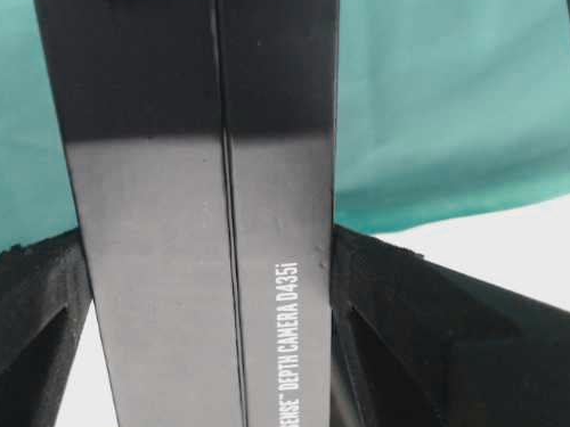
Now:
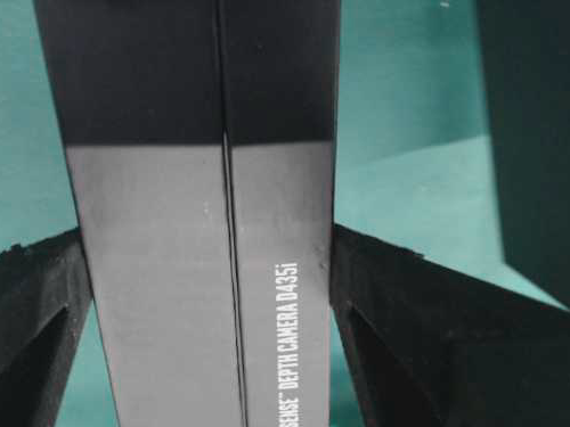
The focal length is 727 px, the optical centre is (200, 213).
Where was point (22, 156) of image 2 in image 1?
hidden
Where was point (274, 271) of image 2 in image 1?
moved
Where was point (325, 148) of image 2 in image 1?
moved
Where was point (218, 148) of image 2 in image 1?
moved
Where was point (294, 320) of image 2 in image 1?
moved
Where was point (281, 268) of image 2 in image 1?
moved
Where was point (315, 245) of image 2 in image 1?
moved
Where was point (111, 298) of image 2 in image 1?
moved
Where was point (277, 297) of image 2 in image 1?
moved
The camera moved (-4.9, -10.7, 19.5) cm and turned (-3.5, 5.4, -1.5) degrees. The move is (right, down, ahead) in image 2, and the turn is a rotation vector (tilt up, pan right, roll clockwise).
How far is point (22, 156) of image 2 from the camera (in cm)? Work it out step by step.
Match in image 1: hidden, so can't triangulate
Depth ≈ 26.1 cm
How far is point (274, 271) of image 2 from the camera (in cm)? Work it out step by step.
Match in image 1: it moved, so can't triangulate
Depth ≈ 15.7 cm
